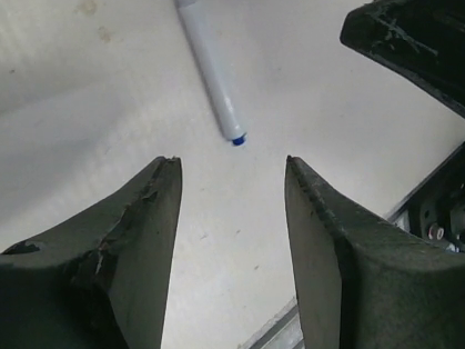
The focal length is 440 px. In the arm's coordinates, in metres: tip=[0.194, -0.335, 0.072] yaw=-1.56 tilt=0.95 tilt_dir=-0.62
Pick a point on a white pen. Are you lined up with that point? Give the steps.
White pen: at (190, 9)
Where the gripper would land if lowered vertically: (153, 140)
Gap right in the picture ≈ 0.018 m
Gap up in the picture ≈ 0.057 m
Picture right, in the arm's axes = (cos(yaw), sin(yaw)) = (cos(-1.56), sin(-1.56)) = (0.011, -1.000)
Picture up, in the arm's axes = (-sin(yaw), cos(yaw)) = (1.000, 0.011)
Move = gap right · picture right + gap up · picture up = 0.018 · (0.011, -1.000) + 0.057 · (1.000, 0.011) = (0.057, -0.017) m
Goal = tip + move = (0.194, -0.335) + (0.057, -0.017) = (0.251, -0.352) m
Distance to move = √(0.057² + (-0.017)²) = 0.059 m
Lined up (within 0.02 m)? 0.059 ≥ 0.02, so no
